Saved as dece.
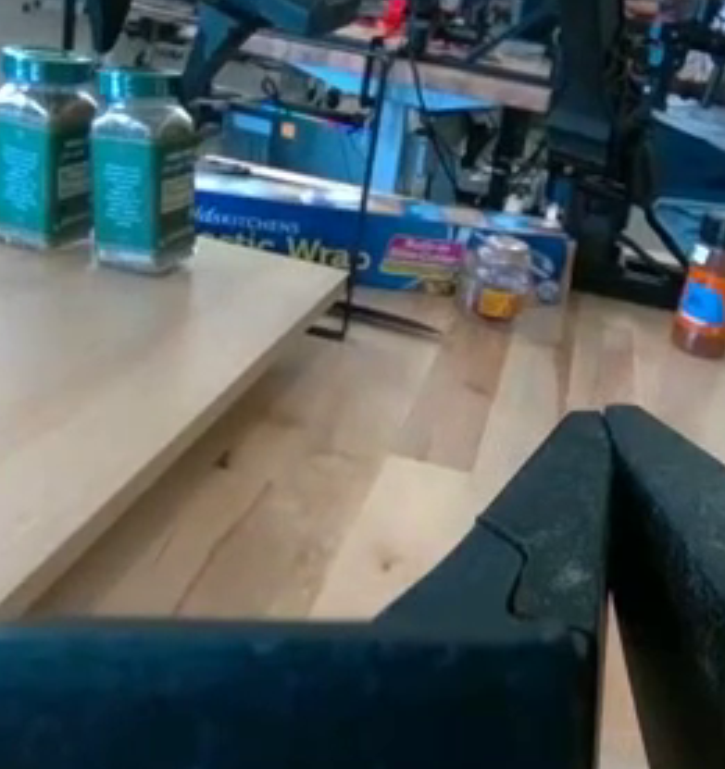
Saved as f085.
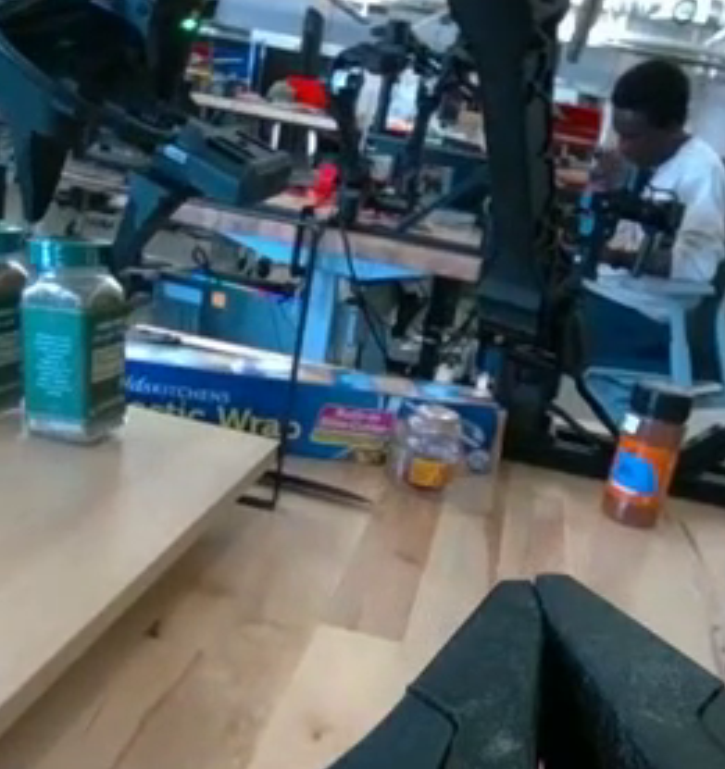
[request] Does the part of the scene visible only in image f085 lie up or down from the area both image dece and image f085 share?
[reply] up
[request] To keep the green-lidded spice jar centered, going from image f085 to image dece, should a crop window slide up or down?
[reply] up
